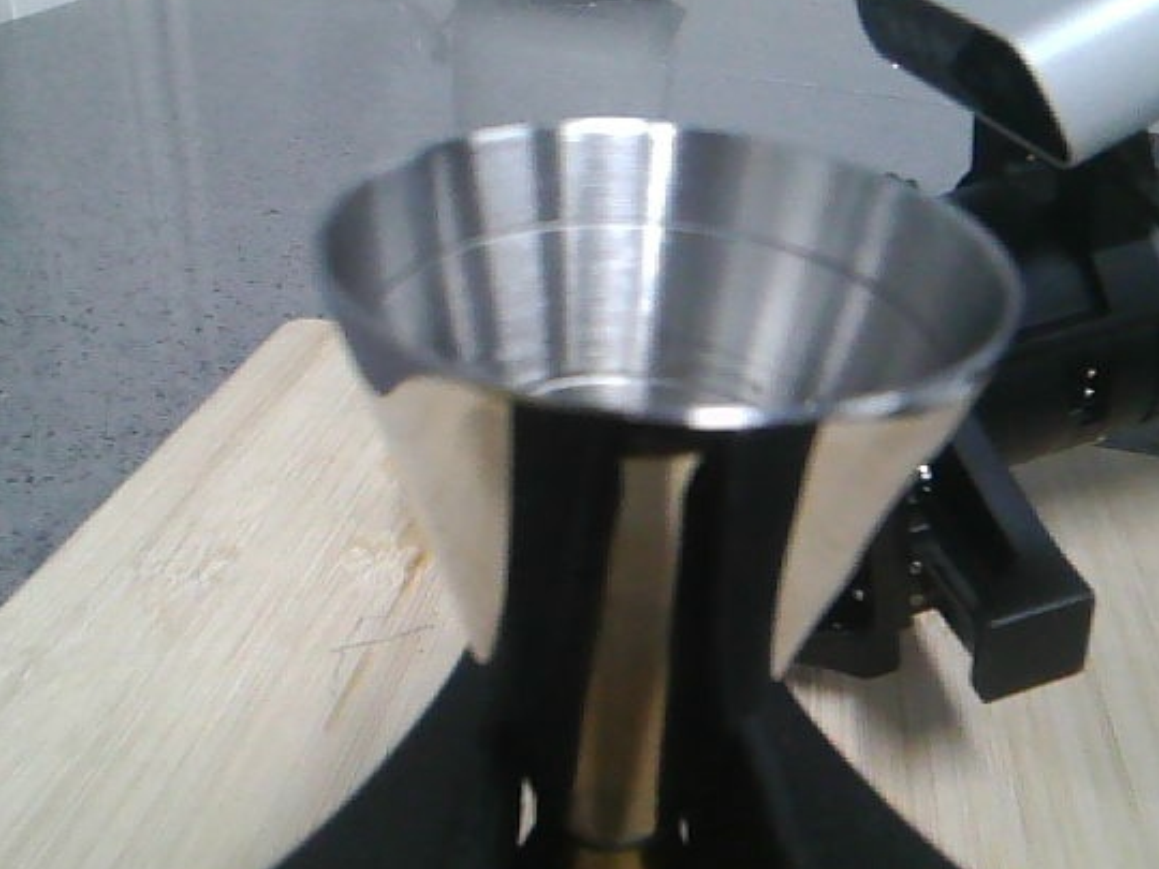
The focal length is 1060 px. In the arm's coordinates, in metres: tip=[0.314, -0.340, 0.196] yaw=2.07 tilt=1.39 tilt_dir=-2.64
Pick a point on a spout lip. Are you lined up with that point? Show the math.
Spout lip: pixel (945, 380)
Going straight down, the gripper lands at: (611, 704)
Gap right in the picture ≈ 0.017 m
Gap up in the picture ≈ -0.027 m (as if seen from straight overhead; perspective puts the point's pixel above the landing spot)
Picture right, in the arm's axes = (cos(yaw), sin(yaw)) = (cos(2.07), sin(2.07)) = (-0.479, 0.878)
Picture up, in the arm's axes = (-sin(yaw), cos(yaw)) = (-0.878, -0.479)
Move = gap right · picture right + gap up · picture up = 0.017 · (-0.479, 0.878) + (-0.027) · (-0.878, -0.479) = (0.016, 0.028) m
Goal = tip + move = (0.314, -0.340) + (0.016, 0.028) = (0.330, -0.312) m
Distance to move = √(0.016² + 0.028²) = 0.032 m
Lined up (within 0.02 m)? 0.032 ≥ 0.02, so no
